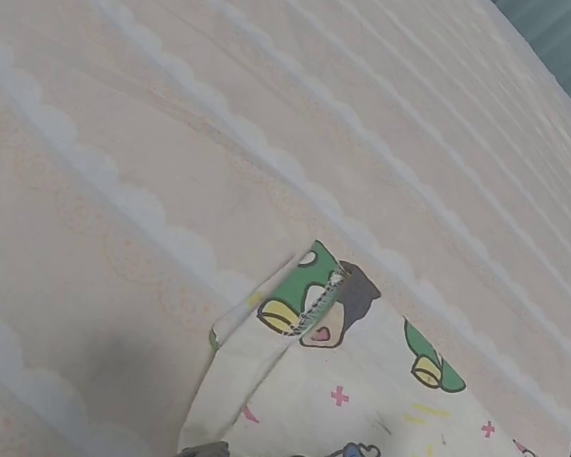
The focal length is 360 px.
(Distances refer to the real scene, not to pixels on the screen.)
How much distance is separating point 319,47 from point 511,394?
306mm

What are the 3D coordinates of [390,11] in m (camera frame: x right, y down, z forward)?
(0.115, -0.277, 0.415)

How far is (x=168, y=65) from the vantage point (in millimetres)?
208

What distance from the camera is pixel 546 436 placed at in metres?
0.192

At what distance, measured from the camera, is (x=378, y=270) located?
0.201m

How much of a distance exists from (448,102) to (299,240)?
28.4 cm

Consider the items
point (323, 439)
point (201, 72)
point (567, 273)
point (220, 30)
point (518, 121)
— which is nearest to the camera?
point (323, 439)

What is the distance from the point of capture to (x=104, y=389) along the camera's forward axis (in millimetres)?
121

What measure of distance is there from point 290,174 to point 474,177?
204mm

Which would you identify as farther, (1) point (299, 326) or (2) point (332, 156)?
(2) point (332, 156)

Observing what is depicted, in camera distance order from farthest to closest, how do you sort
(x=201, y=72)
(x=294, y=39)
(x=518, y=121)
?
(x=518, y=121)
(x=294, y=39)
(x=201, y=72)

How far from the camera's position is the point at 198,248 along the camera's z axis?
164 millimetres

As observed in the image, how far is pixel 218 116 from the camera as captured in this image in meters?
0.206

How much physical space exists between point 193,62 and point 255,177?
8.6 centimetres

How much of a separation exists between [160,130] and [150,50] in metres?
0.061

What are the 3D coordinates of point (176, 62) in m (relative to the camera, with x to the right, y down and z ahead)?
(-0.067, -0.096, 0.212)

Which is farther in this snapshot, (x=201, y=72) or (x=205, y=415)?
(x=201, y=72)

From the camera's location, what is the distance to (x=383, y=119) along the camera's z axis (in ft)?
0.925

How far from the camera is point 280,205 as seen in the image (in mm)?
195

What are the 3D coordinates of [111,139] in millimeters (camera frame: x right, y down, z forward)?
(-83, -42, 171)

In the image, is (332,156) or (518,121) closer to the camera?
(332,156)

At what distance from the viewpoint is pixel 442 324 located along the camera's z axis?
0.664 ft

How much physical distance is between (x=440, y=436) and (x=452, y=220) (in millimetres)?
164
